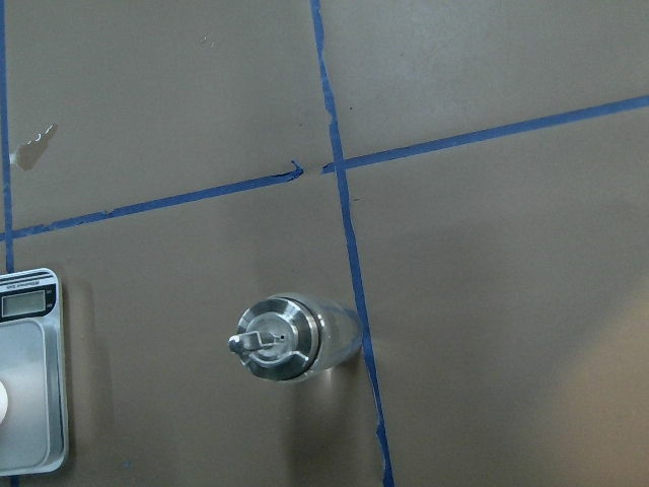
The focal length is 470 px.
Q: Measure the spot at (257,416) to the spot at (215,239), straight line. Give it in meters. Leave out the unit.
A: 0.181
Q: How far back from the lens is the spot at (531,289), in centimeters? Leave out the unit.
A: 42.1
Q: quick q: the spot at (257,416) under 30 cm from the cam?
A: nope
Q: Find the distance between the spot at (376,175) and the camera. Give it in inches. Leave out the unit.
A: 18.3
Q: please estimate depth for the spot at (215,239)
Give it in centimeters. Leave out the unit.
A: 48.9
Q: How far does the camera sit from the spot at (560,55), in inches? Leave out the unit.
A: 17.5
